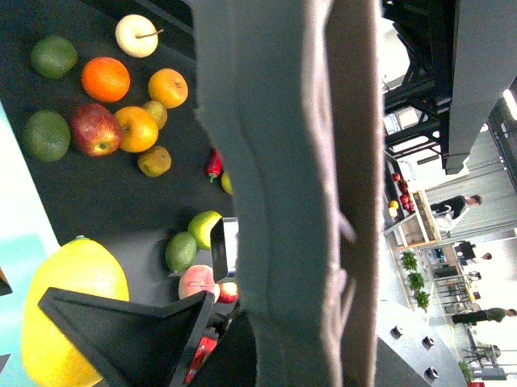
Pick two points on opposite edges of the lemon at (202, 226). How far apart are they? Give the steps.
True span ≈ 6.5 cm
Opposite edges: (197, 243), (208, 211)
Span in pixels = √((208 − 197)² + (243 − 211)²) = 34 px
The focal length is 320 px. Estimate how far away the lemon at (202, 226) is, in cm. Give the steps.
Depth = focal length × true span ÷ span in pixels = 320 × 6.5 ÷ 34 = 61.2 cm
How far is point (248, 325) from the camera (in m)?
0.076
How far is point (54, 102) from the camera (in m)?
0.500
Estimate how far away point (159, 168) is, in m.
0.609
